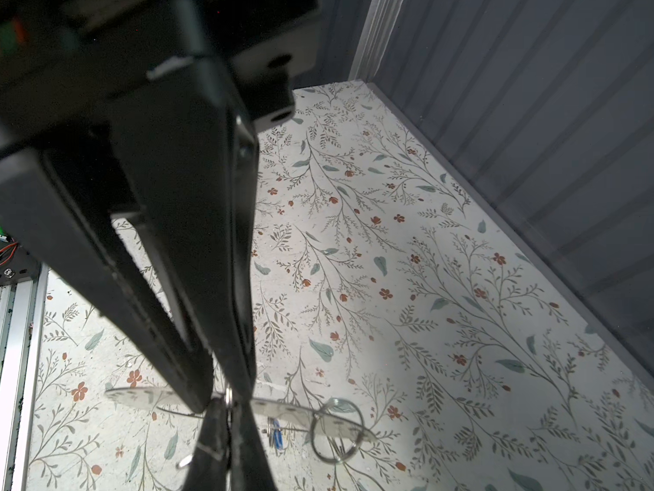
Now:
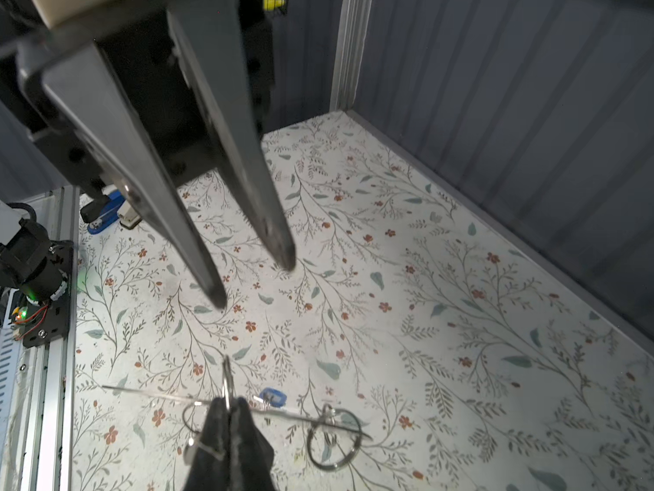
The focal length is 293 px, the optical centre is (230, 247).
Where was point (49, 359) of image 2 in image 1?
[15, 302]
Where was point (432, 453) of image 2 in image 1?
[417, 446]
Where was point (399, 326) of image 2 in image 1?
[397, 315]
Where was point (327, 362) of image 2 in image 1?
[320, 343]
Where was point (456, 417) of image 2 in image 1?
[445, 413]
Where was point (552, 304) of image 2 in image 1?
[551, 313]
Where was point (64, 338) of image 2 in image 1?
[33, 281]
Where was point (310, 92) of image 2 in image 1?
[331, 56]
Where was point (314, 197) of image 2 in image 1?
[324, 169]
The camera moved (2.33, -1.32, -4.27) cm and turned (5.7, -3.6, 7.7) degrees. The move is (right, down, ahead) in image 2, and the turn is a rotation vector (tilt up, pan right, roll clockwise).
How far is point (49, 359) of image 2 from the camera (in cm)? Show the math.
Same point in image 1: (15, 302)
Lens distortion: small, but non-square pixels can throw off triangulation
Depth by eye ≈ 45.8 cm
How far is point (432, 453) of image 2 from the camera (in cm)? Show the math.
Same point in image 1: (417, 446)
Lens distortion: small, but non-square pixels can throw off triangulation
Depth by eye ≈ 32.3 cm
